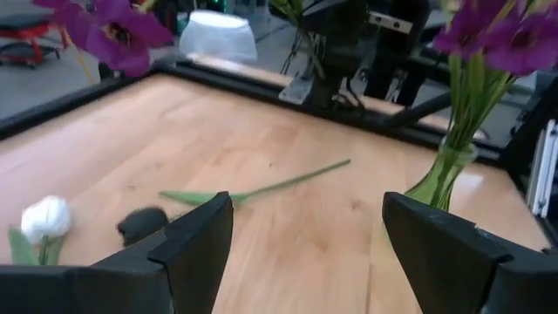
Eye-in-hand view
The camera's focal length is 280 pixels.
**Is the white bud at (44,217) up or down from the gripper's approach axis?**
Down.

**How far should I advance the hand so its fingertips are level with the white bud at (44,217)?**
125 millimetres.

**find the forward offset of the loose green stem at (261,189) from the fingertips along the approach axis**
237 millimetres.

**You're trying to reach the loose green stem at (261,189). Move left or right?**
Left.

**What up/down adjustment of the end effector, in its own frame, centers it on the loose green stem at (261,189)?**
Down 108 millimetres.

